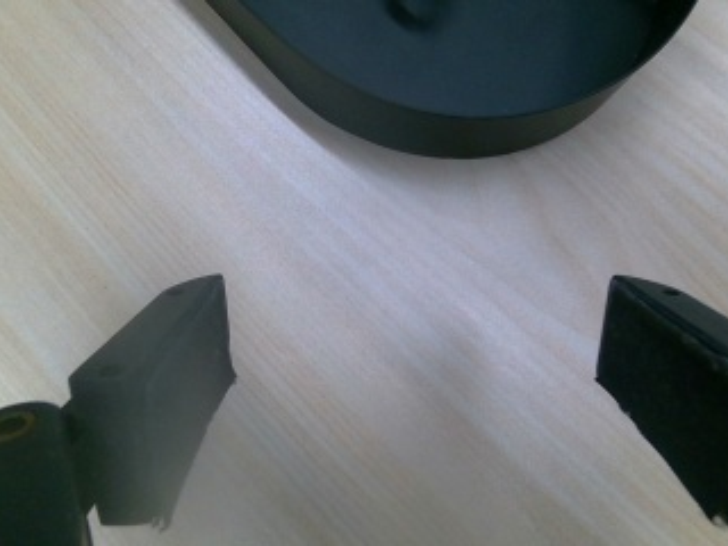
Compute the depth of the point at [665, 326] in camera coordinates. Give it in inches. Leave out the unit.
3.0
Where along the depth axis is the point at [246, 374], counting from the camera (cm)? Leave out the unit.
14.9
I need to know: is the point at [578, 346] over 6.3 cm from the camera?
Yes.
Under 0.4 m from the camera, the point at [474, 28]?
Yes.
